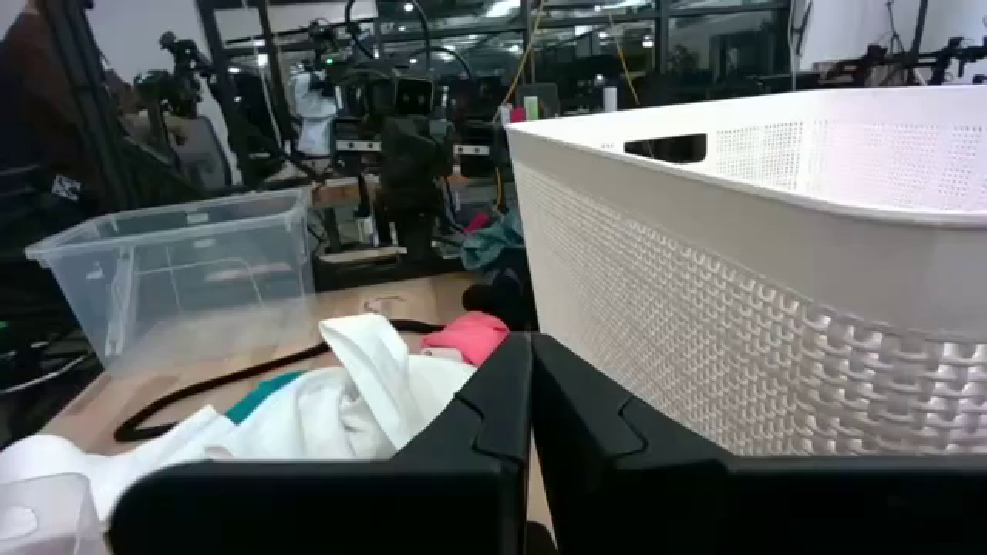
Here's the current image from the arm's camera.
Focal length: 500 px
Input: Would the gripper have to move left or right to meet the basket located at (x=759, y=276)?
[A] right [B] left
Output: A
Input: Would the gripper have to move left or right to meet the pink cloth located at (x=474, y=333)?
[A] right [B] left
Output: B
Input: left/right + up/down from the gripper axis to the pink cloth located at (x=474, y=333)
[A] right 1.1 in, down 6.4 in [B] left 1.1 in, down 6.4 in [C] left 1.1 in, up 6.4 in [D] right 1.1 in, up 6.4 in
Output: B
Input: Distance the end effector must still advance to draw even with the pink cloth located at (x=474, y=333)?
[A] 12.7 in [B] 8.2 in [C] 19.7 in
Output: A
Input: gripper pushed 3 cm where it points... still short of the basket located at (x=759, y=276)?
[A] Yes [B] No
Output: B
